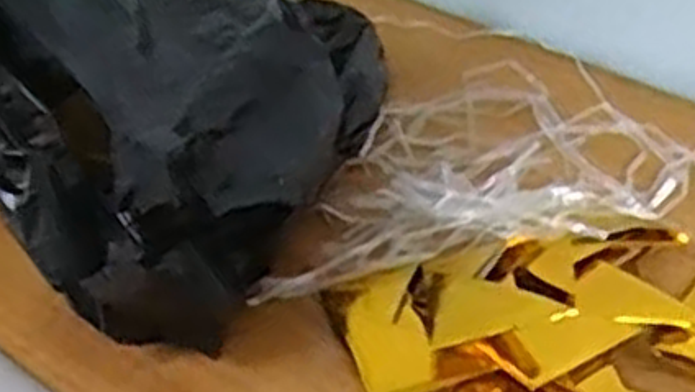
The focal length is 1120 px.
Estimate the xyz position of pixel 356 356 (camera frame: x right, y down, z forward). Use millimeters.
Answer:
(5, 90, 629)

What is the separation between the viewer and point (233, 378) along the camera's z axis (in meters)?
0.61

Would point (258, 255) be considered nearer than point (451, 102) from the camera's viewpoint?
Yes

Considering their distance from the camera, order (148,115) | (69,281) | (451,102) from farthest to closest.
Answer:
(451,102), (148,115), (69,281)

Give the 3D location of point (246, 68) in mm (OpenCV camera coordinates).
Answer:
(-64, -81, 703)

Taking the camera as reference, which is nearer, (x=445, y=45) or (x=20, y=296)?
(x=20, y=296)

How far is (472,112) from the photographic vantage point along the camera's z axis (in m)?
0.78

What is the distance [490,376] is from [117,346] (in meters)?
0.21

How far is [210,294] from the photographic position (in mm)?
621

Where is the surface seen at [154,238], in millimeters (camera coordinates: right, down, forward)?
(-102, 22, 583)

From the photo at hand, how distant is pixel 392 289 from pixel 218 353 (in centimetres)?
10.8

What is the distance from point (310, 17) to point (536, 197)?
19.7cm

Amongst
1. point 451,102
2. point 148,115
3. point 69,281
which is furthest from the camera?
point 451,102

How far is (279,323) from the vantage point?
645 millimetres

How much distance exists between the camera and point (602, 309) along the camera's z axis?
24.83 inches

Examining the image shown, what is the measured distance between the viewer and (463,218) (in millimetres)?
660

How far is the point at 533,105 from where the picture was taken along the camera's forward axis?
78.4cm

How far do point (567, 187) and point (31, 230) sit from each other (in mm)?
315

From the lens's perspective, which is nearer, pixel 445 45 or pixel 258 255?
pixel 258 255

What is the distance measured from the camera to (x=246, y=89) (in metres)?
0.69

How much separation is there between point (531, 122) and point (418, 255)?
16.4 cm

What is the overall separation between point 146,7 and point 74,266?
264 millimetres

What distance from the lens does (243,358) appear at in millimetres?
627
